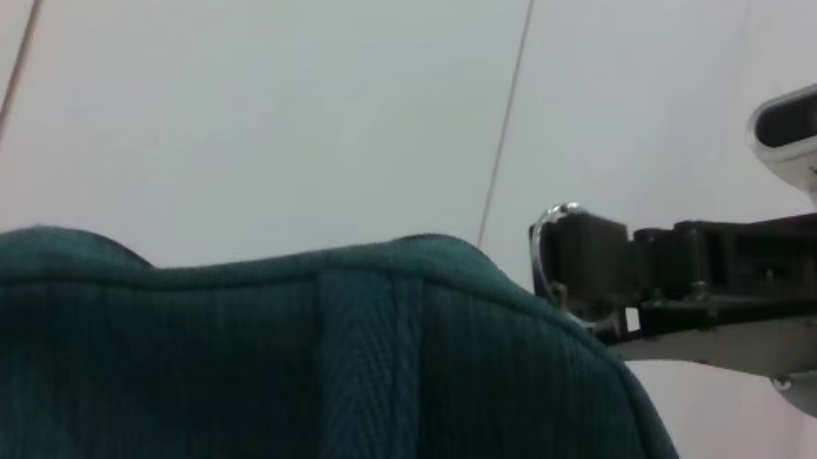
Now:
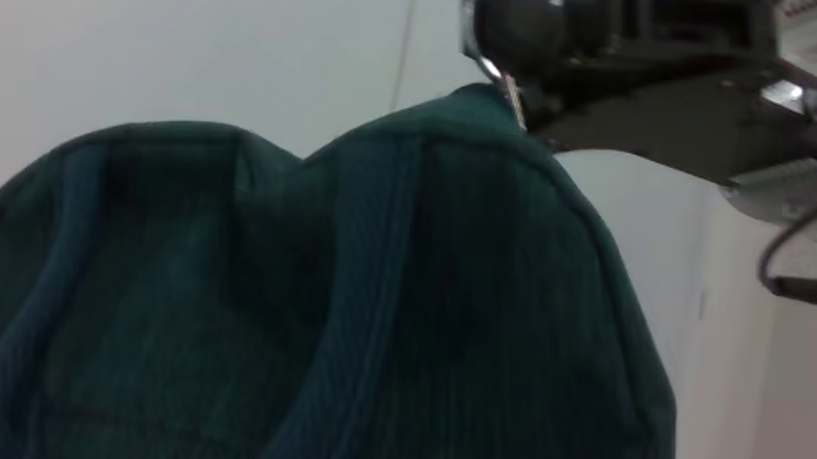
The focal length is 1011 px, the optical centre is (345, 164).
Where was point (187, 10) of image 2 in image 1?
[261, 181]
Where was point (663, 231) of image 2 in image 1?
[745, 436]
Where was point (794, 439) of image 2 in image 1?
out of view
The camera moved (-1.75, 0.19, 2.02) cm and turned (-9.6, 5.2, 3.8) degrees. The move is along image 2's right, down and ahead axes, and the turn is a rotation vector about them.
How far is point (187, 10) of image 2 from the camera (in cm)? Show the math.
Match in image 1: (261, 181)
Lens distortion: small
Without the rotation = (261, 181) rotated by (9.6, -5.2, -3.8) degrees = (162, 18)
Parallax in x = 162 - 187 = -25 px
Pixels from centre = 162 - 345 = -183 px
Depth = (focal length * move right - pixels from centre * move ahead) / parallax = (1011 * (-1.75) - (-183) * 2.02) / (-25) = (-1769.25 - (-369.66)) / (-25) = -1399.59 / (-25) = 56.0 cm
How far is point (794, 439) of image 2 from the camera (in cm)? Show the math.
Match in image 1: out of view, so can't triangulate
Depth ~ 139.0 cm
